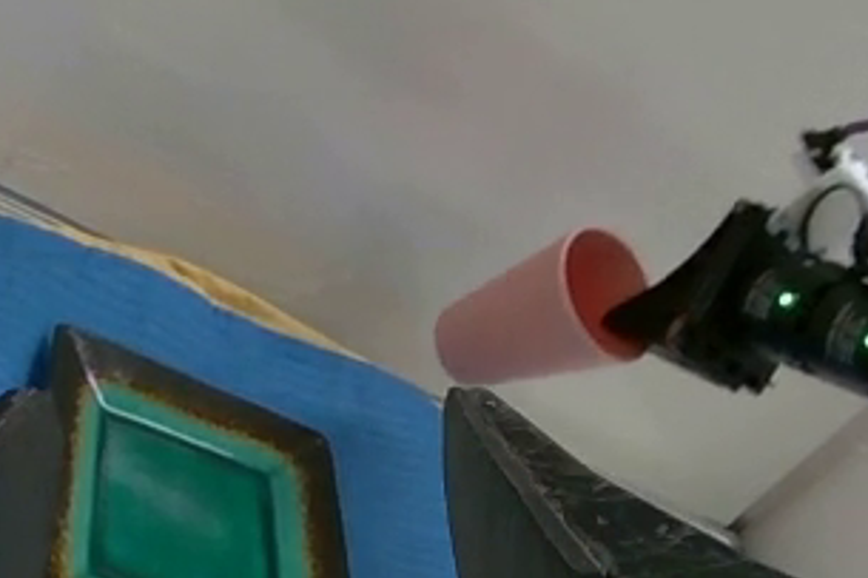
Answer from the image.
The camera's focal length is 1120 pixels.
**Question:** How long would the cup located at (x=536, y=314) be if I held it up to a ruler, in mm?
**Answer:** about 138 millimeters

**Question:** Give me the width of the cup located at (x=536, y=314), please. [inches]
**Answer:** about 2.9 inches

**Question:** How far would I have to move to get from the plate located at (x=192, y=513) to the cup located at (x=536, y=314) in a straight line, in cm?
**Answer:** about 23.7 centimeters

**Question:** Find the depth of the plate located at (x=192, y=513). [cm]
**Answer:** about 65.0 centimeters

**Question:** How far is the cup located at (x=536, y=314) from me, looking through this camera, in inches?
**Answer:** about 26.4 inches

